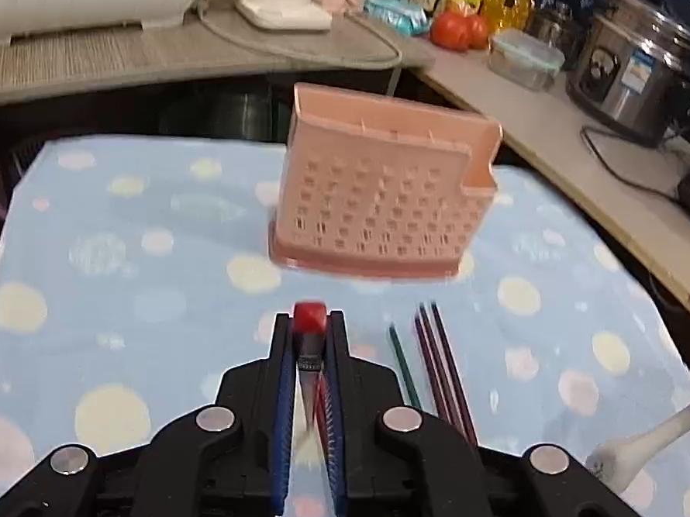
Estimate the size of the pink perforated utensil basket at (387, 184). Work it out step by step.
Real span ≈ 15.9 cm
Edges: (371, 276), (402, 100)
Span in the image = √((402 - 371)² + (276 - 100)²) = 179 px
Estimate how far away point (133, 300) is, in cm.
35.3
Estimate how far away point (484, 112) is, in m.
0.706
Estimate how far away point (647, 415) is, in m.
0.335
